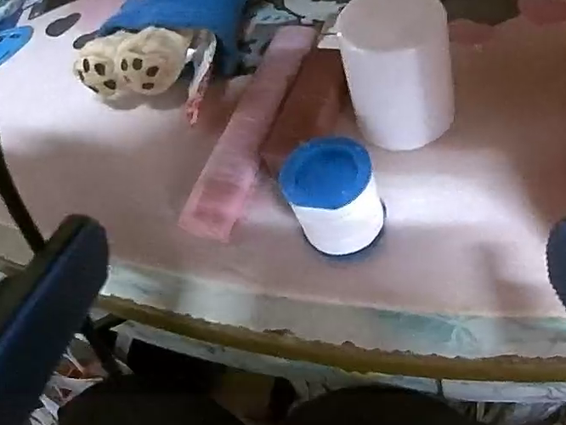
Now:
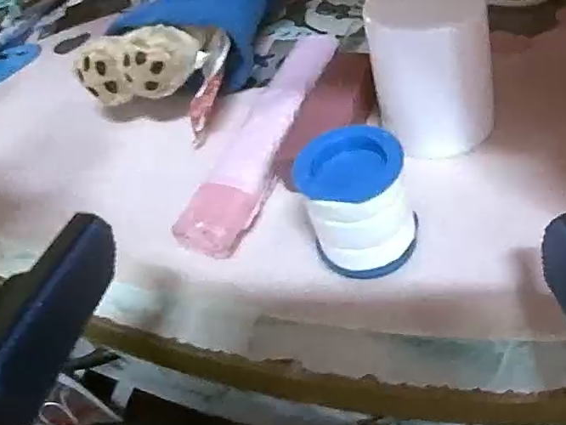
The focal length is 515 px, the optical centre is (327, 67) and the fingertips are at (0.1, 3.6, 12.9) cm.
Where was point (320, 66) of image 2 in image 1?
[299, 63]
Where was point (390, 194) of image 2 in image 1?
[362, 198]
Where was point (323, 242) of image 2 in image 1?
[307, 232]
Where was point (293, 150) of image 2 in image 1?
[279, 152]
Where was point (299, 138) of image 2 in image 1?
[283, 137]
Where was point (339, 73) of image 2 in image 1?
[316, 73]
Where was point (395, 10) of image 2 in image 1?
[365, 32]
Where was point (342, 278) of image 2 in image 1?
[325, 260]
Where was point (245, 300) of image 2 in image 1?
[241, 279]
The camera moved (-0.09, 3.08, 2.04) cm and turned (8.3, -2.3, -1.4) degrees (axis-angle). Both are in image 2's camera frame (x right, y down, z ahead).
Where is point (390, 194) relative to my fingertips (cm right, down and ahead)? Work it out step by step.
In image 1: (362, 198)
Lens distortion: small
Corrected for the turn = (362, 198) rotated by (-8.3, 2.3, 1.4) degrees = (381, 283)
Shift in y = 283 - 194 = 89 px
Pixels from centre = 283 - 67 = 216 px
Depth = (focal length × move down - pixels from centre × move ahead) / shift = (515 × 3.08 - 216 × 2.04) / 89 = (1586.2 - 440.64) / 89 = 1145.56 / 89 = 12.9 cm
Right of the camera = (x - centre x) × depth / focal length = (390 - 327) × 12.9 / 515 = 1.6 cm
Down from the camera = (y - centre y) × depth / focal length = (194 - 67) × 12.9 / 515 = 3.2 cm
Offset = (right, down, depth) - fingertips = (1.6, 3.2, 12.9) - (0.1, 3.6, 12.9) = (1.5, -0.4, 0.0) cm
Between the fingers? yes
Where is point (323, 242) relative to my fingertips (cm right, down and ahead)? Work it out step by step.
In image 1: (307, 232)
Lens distortion: small
Corrected for the turn = (307, 232) rotated by (-8.3, 2.3, 1.4) degrees = (322, 318)
Shift in y = 318 - 242 = 76 px
Pixels from centre = 318 - 67 = 251 px
Depth = (focal length × move down - pixels from centre × move ahead) / shift = (515 × 3.08 - 251 × 2.04) / 76 = (1586.2 - 512.04) / 76 = 1074.16 / 76 = 14.1 cm
Right of the camera ≈ -0.1 cm
Down from the camera ≈ 5.0 cm
Offset = (right, down, depth) - fingertips = (-0.1, 5.0, 14.1) - (0.1, 3.6, 12.9) = (-0.2, 1.4, 1.2) cm
Between the fingers? maybe
